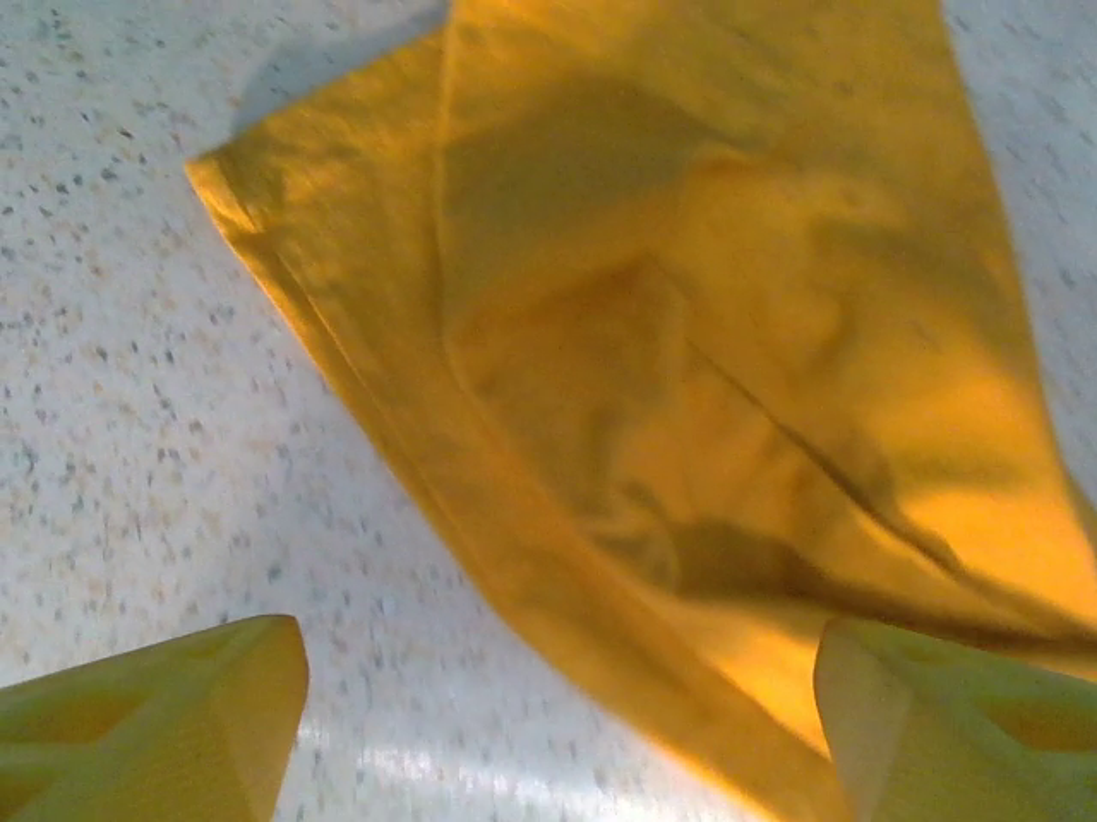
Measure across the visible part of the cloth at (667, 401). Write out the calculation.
True size: about 18.1 cm
Opposite edges: (444, 537), (999, 199)
Apparent size = sqrt((999 - 444)^2 + (537 - 199)^2) = 650 px
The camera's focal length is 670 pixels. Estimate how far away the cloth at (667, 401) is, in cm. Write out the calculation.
Distance from the camera = focal length * true size / apparent size = 670 * 18.1 / 650 = 18.7 cm
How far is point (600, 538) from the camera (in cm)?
18.3
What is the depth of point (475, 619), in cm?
18.3
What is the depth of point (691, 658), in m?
0.184
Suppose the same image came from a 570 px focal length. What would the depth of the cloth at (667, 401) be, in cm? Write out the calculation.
Distance from the camera = focal length * true size / apparent size = 570 * 18.1 / 650 = 15.9 cm
